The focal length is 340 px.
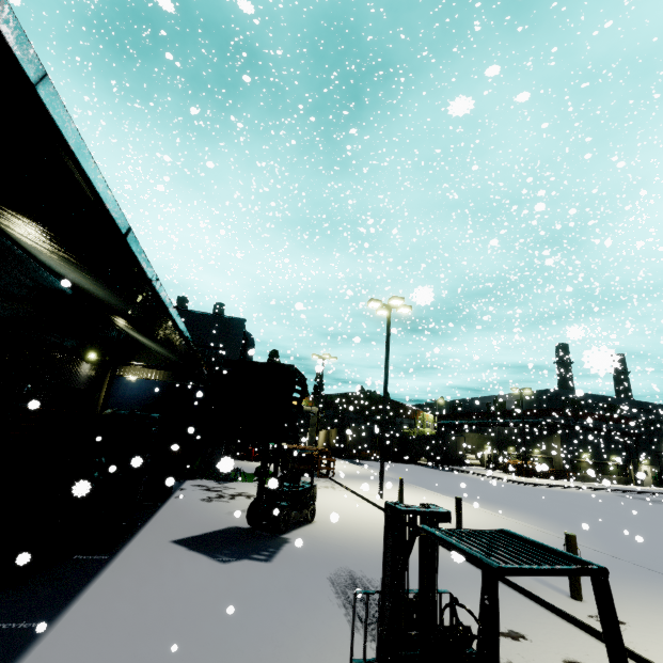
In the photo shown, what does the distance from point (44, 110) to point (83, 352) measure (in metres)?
17.9

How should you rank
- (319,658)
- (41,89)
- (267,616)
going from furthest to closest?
(267,616) > (319,658) > (41,89)

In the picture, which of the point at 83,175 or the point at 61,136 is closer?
the point at 61,136

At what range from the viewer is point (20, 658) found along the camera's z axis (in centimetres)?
403

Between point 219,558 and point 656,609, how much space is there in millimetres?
8934

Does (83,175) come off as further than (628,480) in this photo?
No

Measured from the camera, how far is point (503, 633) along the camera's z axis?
5.61m

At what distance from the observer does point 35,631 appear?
4.52 metres

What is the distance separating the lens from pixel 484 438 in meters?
55.3

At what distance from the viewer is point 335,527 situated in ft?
36.0

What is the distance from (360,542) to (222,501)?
20.1 ft

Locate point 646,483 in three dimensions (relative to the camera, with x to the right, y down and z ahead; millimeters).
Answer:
(40476, 19532, 44040)

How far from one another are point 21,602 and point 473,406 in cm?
6193

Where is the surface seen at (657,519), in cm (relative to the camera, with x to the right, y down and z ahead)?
(1879, 1087, 1979)

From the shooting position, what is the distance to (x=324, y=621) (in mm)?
5438

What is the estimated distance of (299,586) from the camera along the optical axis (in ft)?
21.6

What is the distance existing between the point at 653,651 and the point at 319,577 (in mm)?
5488

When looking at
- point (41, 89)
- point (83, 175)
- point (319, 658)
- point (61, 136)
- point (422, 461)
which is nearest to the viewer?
point (41, 89)

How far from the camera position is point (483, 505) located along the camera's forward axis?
18.8 meters

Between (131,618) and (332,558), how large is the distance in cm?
452

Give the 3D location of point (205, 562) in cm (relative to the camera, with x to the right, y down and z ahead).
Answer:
(-269, 493, 731)

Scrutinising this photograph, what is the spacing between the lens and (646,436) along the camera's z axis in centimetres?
4593

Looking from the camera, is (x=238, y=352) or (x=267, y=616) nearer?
(x=267, y=616)
